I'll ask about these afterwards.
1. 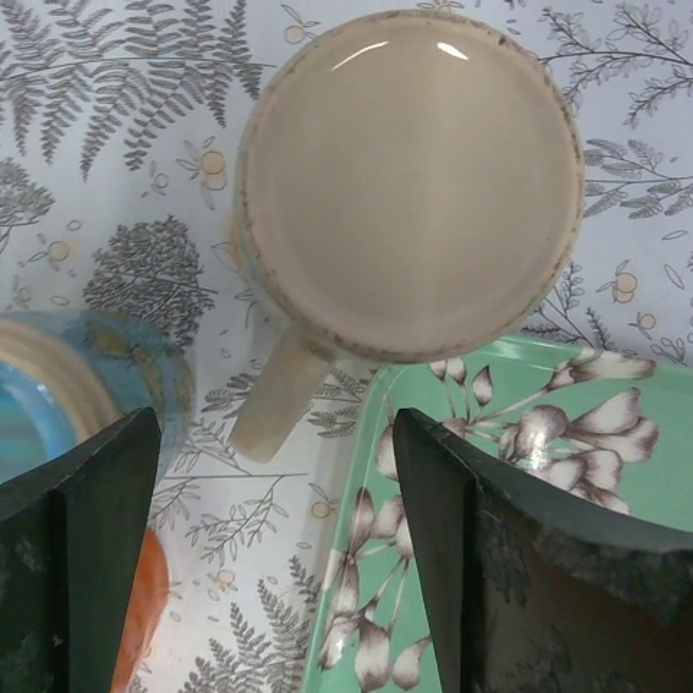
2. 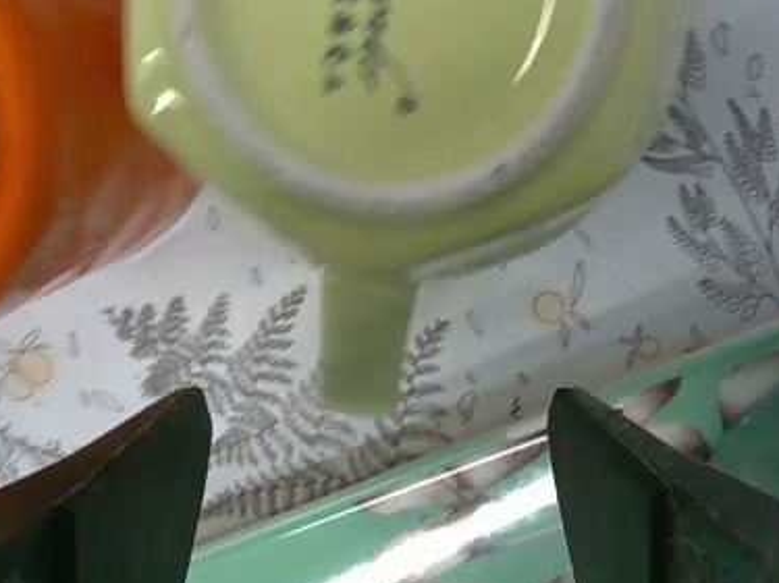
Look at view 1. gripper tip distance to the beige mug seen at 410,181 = 0.071 metres
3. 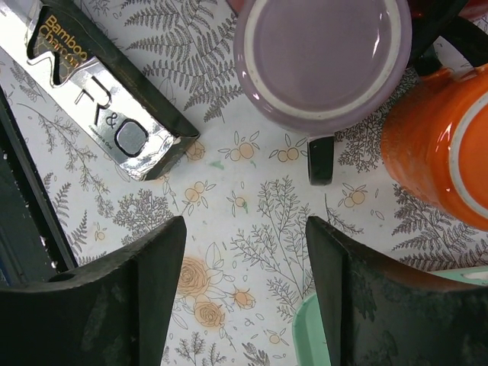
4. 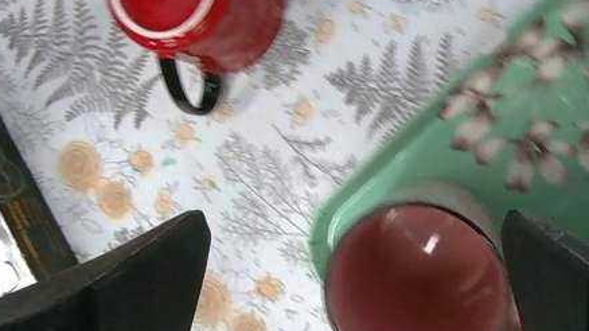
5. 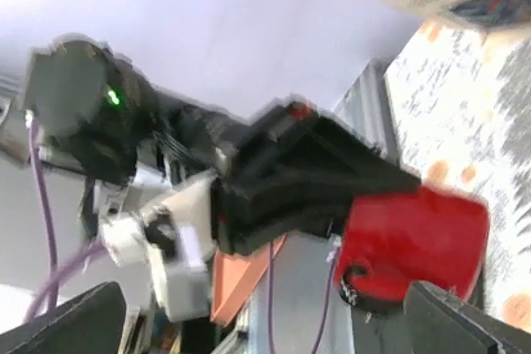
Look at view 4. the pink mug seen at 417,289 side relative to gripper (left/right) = right
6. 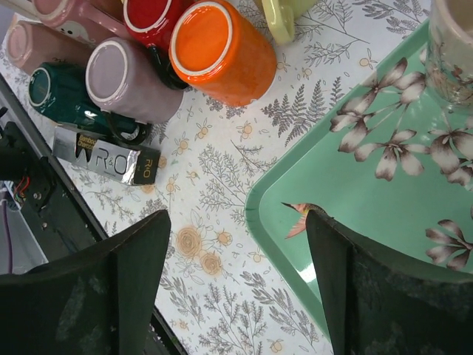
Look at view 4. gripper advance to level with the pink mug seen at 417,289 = 0.040 metres
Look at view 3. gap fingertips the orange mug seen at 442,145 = 0.101 metres
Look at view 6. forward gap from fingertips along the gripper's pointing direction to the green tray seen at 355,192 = 0.092 metres
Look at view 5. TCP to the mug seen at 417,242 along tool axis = 0.116 metres
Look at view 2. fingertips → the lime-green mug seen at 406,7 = 0.082 metres
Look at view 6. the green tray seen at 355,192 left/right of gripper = right
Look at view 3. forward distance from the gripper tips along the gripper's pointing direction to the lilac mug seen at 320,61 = 0.053 metres
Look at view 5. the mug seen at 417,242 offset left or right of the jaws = right: 0.097 metres
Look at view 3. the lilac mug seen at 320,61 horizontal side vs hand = right
